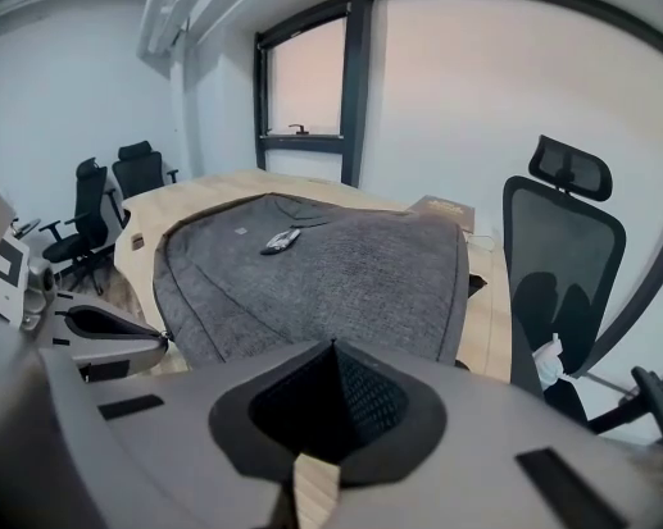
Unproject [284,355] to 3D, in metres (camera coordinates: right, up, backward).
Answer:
(-0.023, -0.044, -0.090)

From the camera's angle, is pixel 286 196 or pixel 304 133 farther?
pixel 304 133

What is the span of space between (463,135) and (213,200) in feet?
3.296

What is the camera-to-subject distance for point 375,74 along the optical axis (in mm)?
676

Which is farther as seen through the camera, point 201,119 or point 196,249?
point 201,119

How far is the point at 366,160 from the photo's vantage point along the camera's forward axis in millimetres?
953

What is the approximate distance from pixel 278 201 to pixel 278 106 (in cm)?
126.5

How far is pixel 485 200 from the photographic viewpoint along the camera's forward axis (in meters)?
0.674

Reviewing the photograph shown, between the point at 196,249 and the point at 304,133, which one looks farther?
the point at 304,133

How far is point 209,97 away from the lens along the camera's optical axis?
1076mm

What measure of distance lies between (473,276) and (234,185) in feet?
2.892

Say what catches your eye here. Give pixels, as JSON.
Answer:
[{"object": "backpack", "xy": [323, 259]}]

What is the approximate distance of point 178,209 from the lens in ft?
1.696

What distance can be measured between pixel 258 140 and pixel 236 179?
76.3 cm

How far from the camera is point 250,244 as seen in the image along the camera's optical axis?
29.2cm

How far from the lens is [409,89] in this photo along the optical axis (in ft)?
2.067

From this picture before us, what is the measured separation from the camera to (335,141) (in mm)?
945

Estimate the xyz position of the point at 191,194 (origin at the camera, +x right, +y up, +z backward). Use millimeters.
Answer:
(-564, 271, -652)
